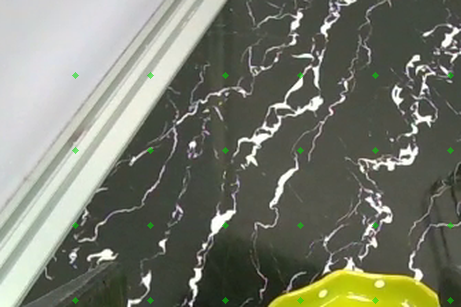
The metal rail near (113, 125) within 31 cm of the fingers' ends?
no
